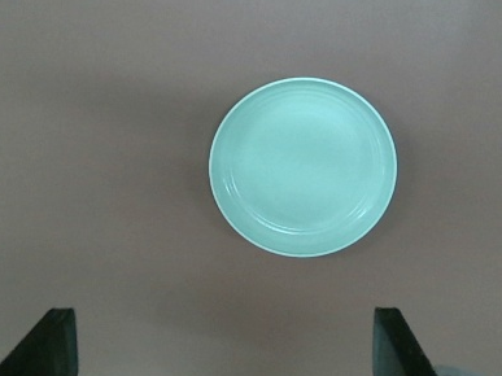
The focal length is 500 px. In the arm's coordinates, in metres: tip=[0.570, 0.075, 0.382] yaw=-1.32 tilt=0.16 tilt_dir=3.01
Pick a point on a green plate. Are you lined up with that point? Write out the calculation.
Green plate: at (301, 162)
Spot straight below the gripper: (270, 102)
Error right in the picture ≈ 0.033 m
Error up in the picture ≈ -0.068 m
Picture right, in the arm's axes = (cos(yaw), sin(yaw)) = (cos(-1.32), sin(-1.32)) = (0.248, -0.969)
Picture up, in the arm's axes = (-sin(yaw), cos(yaw)) = (0.969, 0.248)
Move = error right · picture right + error up · picture up = 0.033 · (0.248, -0.969) + (-0.068) · (0.969, 0.248) = (-0.058, -0.049) m
New position = tip + move = (0.570, 0.075) + (-0.058, -0.049) = (0.512, 0.026) m
Length of the move = √((-0.058)² + (-0.049)²) = 0.076 m
Lined up (within 0.02 m)? 0.076 ≥ 0.02, so no
